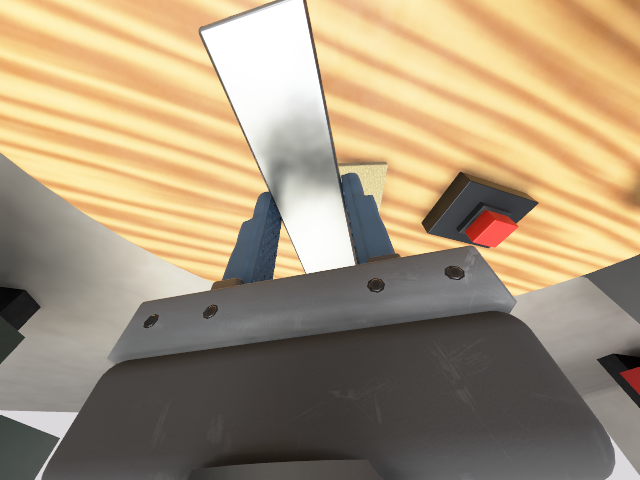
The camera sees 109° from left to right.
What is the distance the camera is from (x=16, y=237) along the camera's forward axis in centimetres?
132.7

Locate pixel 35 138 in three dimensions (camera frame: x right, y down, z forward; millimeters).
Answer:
(-358, -128, 286)

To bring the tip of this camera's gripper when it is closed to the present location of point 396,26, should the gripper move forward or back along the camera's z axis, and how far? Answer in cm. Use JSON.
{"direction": "forward", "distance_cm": 7.6}

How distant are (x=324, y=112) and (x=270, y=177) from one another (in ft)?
0.15

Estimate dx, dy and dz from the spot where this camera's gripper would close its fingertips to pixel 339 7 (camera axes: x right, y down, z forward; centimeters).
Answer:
(2.5, -19.3, 6.6)

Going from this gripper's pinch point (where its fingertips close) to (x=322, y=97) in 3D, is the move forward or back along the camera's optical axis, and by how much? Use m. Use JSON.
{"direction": "back", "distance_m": 0.047}

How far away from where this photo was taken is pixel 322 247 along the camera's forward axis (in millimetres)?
169

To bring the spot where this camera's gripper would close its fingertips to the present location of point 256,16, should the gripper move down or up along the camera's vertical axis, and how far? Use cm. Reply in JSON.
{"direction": "up", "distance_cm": 5.5}

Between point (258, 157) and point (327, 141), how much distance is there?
38 millimetres

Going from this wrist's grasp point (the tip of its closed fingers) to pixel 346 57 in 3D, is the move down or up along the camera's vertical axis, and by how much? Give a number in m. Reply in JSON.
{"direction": "up", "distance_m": 0.165}

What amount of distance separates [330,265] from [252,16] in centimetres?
14.7

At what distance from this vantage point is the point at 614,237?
0.44m

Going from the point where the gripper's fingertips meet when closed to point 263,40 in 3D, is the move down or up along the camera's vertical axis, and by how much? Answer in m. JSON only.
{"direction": "up", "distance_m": 0.050}

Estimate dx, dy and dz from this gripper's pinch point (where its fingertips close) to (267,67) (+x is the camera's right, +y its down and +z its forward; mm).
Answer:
(-16, -43, -55)

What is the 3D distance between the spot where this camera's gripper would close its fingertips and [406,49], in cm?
21.6

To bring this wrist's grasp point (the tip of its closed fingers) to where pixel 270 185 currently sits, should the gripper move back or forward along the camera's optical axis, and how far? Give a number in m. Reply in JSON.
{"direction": "back", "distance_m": 0.018}

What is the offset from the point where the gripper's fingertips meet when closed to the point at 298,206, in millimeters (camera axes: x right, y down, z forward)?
(-7, 8, -8)

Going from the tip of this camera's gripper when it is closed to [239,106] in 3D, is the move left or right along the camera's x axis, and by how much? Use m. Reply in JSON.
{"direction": "left", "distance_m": 0.031}

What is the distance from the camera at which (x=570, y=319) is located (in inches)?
87.81

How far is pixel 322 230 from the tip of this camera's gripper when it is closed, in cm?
2.5
